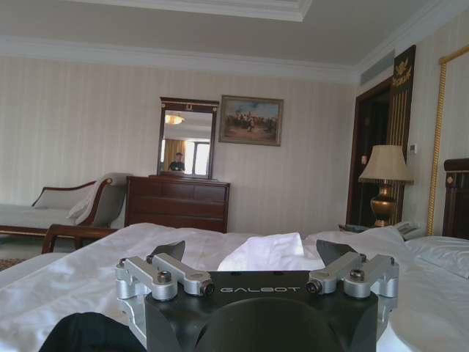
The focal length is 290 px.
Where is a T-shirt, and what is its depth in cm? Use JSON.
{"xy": [176, 165], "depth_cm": 362.2}
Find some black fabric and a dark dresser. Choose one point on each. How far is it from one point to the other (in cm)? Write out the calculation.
Black fabric: pixel (82, 331), depth ≈ 49.6 cm
Dark dresser: pixel (166, 201), depth ≈ 319.3 cm
Gap across the image ≈ 49.3 cm
Depth gap = 319.3 - 49.6 = 269.7 cm
Distance = sqrt(gap across the image^2 + depth gap^2) = sqrt(49.3^2 + 269.7^2) = 274.2 cm
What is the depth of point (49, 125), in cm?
358.3
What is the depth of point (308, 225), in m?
3.71
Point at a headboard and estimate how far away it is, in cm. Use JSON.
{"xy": [456, 168], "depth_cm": 189.4}
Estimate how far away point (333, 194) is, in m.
3.72
